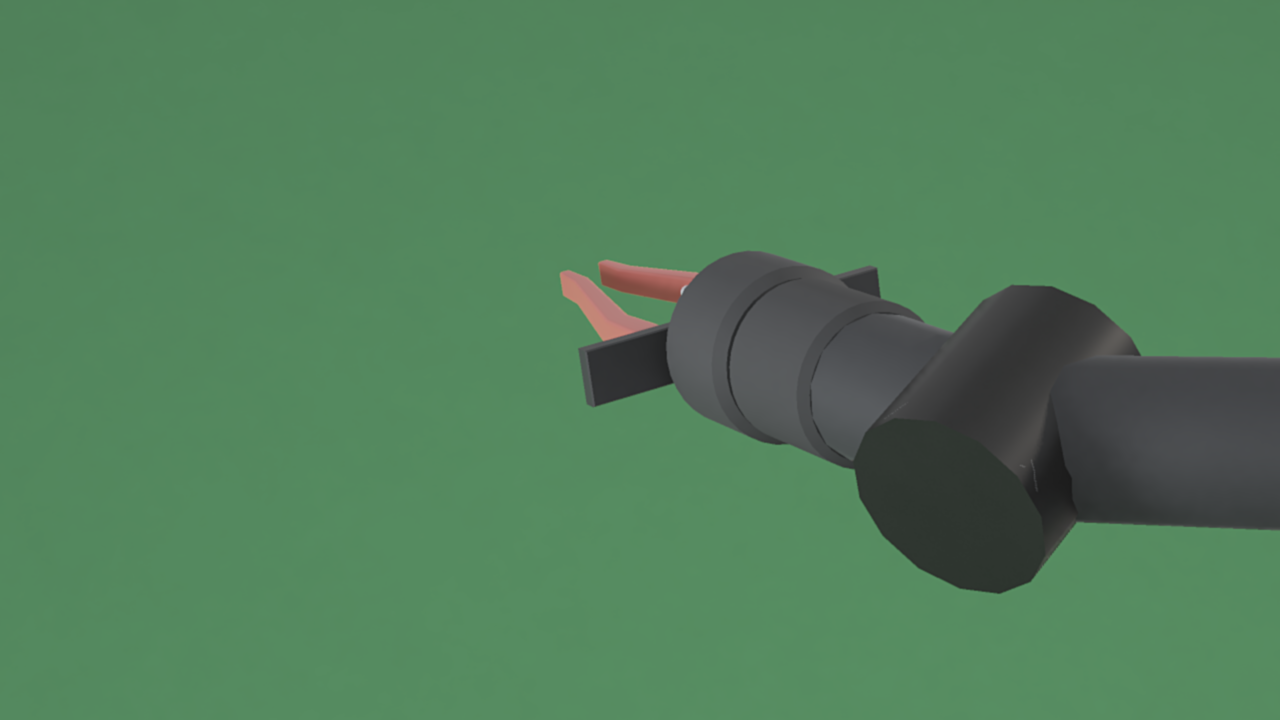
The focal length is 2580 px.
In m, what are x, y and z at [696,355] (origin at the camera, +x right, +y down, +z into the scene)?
(0.019, -0.001, 0.853)

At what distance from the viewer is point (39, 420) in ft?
9.123

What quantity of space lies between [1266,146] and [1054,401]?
2481 millimetres

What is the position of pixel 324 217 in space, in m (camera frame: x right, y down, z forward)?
(-0.370, -0.167, 3.021)

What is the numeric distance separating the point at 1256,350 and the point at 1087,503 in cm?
219.5

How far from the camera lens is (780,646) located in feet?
8.353

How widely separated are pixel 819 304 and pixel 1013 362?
0.330 feet

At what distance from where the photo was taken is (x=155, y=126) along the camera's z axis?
3.147 m

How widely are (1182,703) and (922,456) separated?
6.056 feet

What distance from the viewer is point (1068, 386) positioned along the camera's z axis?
726 mm

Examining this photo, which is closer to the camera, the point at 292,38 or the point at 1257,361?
the point at 1257,361

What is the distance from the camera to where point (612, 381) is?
86.8 cm

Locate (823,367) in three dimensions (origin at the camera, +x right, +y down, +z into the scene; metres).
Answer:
(0.057, 0.002, 0.798)

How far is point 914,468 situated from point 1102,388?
57 mm

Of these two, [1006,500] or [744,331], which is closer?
[1006,500]

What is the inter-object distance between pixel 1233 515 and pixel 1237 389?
3.5cm

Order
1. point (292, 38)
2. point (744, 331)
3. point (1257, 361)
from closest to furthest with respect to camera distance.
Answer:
point (1257, 361), point (744, 331), point (292, 38)

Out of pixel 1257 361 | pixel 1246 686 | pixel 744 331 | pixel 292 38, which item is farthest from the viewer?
pixel 292 38

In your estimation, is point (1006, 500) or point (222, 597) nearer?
point (1006, 500)

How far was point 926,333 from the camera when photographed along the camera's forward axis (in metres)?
0.779

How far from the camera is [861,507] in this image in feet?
8.795

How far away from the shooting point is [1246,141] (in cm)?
311.4

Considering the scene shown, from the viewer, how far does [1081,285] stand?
292.8 centimetres
